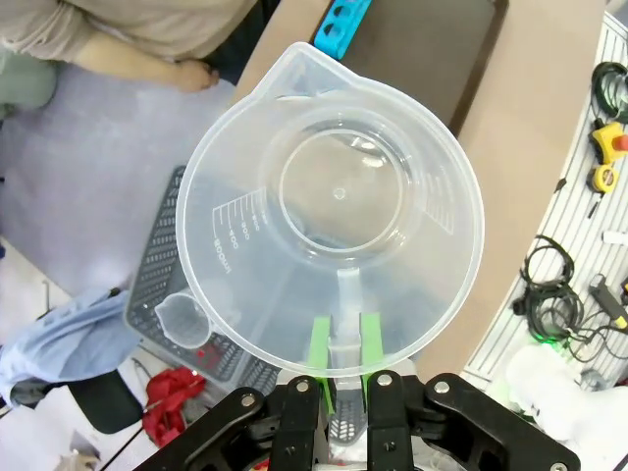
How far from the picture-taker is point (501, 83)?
0.528 metres

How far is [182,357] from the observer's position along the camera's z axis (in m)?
0.552

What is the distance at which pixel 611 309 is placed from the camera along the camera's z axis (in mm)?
633

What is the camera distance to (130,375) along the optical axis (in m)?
1.841

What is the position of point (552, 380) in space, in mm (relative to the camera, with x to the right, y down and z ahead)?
(481, 284, 575)

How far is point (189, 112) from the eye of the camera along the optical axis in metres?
1.533

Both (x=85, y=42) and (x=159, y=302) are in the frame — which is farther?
(x=159, y=302)

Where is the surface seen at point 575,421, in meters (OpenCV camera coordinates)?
(0.461, 0.321, 0.454)

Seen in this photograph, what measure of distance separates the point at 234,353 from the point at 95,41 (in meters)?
0.614

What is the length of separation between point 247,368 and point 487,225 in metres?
0.472

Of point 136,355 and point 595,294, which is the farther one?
point 136,355

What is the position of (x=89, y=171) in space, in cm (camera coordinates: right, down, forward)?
(-124.3, -38.3, 165.8)

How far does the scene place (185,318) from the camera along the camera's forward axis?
60.6 centimetres

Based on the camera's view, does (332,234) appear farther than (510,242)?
No

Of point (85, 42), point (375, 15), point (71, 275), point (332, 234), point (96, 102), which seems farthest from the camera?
point (71, 275)

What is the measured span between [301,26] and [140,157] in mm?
1344

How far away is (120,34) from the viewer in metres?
0.501

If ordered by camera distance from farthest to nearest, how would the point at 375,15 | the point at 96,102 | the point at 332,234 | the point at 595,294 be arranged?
1. the point at 96,102
2. the point at 595,294
3. the point at 375,15
4. the point at 332,234

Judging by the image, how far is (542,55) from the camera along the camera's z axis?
0.505 metres

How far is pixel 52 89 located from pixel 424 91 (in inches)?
84.68

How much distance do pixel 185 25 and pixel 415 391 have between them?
68.2cm

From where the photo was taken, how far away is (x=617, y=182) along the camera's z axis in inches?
24.95

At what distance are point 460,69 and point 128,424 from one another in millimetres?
1827
